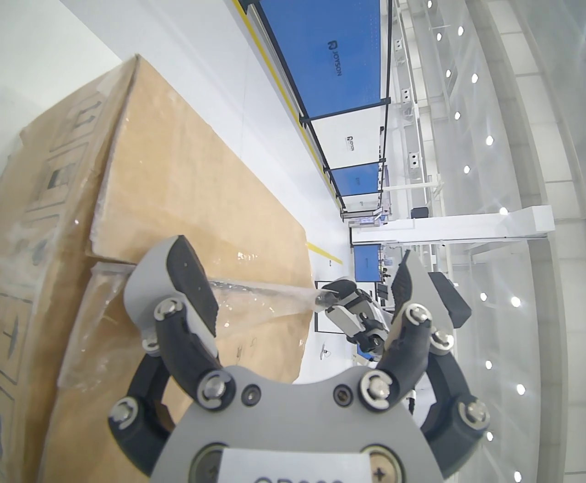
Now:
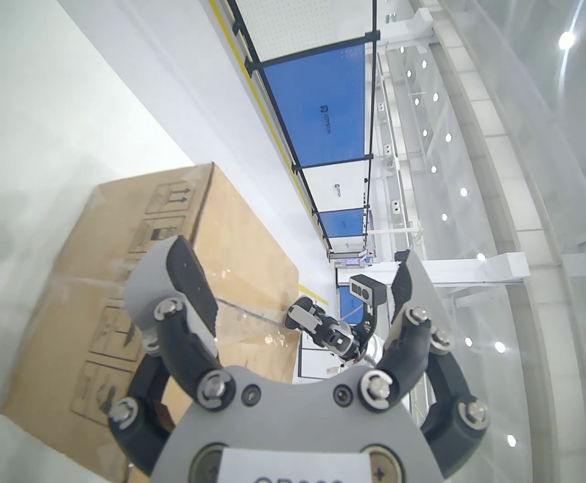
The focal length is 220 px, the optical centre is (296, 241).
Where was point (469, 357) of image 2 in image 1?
[482, 312]
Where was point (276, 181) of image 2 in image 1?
[283, 136]
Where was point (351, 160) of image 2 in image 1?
[365, 106]
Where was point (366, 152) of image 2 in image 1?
[382, 97]
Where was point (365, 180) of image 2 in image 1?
[381, 129]
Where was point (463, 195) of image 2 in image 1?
[488, 143]
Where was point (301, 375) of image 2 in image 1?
[318, 330]
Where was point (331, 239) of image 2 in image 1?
[345, 198]
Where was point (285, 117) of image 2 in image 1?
[288, 59]
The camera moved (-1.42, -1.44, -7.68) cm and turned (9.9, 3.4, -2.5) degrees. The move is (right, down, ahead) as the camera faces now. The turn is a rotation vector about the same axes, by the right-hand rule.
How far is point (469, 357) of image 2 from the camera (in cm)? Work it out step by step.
Match in image 1: (482, 312)
Lens distortion: too large to triangulate
Estimated depth ≈ 515.2 cm
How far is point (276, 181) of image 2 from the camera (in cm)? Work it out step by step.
Match in image 1: (283, 136)
Lens distortion: small
Without the rotation = (283, 136) rotated by (-9.9, -3.4, 2.5) degrees = (275, 178)
Parallax in y = 178 - 181 = -3 px, too small to triangulate
Estimated depth ≈ 244.1 cm
